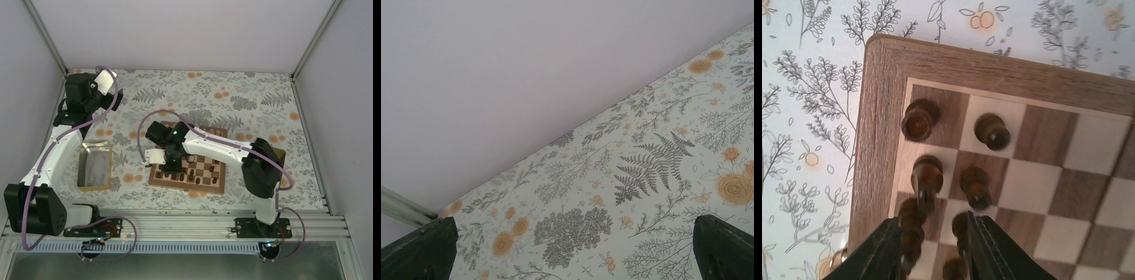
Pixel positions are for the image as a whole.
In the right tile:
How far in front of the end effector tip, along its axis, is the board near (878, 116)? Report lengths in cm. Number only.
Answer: 5.5
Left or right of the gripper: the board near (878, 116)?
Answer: left
